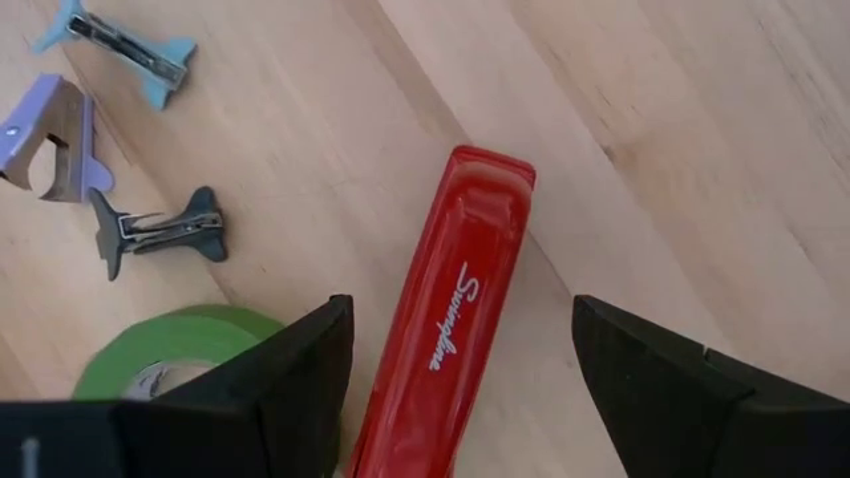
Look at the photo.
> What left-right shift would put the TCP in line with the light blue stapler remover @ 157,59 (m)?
0.135 meters to the left
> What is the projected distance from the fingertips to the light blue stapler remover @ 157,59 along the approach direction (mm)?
roughly 116 millimeters
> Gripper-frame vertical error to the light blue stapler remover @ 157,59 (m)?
0.068 meters up
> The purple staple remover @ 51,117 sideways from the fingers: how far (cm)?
17.7 centimeters to the left
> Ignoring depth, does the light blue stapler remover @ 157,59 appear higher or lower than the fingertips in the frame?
higher
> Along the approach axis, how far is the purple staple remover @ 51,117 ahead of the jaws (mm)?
roughly 98 millimeters
